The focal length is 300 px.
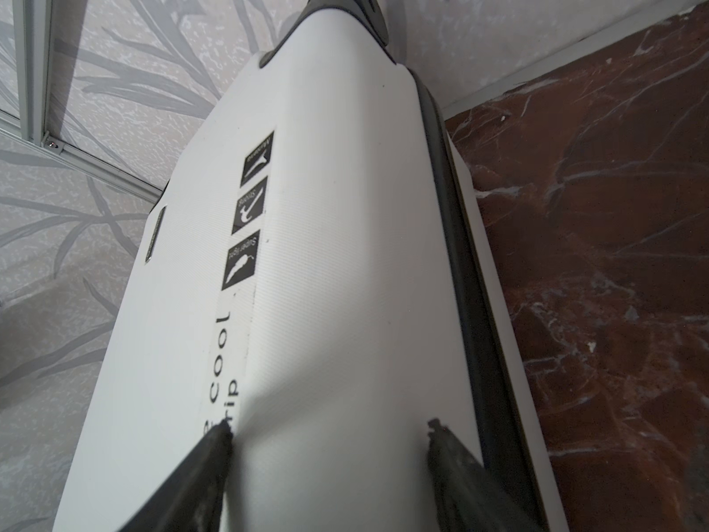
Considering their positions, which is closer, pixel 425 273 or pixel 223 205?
pixel 425 273

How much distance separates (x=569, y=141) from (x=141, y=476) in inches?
14.39

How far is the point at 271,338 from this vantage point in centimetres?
9.8

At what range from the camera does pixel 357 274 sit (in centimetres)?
10.3

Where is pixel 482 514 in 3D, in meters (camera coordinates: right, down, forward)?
(0.026, 0.048, 0.065)

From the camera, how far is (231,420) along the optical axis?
94 mm

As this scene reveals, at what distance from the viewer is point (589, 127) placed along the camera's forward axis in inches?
10.55

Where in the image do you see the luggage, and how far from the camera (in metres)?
[325, 322], 0.096 metres

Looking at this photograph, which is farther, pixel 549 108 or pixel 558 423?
pixel 549 108

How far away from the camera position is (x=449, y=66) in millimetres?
357

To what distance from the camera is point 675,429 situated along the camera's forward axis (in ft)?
0.61

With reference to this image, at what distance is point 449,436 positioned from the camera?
8.7cm

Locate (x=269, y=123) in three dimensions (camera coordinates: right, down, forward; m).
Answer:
(-0.044, -0.069, 0.151)

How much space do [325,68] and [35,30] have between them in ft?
1.50

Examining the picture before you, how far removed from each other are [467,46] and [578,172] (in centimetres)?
17.7

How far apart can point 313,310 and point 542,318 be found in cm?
21.5

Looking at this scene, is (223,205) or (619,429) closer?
(223,205)

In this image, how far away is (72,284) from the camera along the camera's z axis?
1.970ft
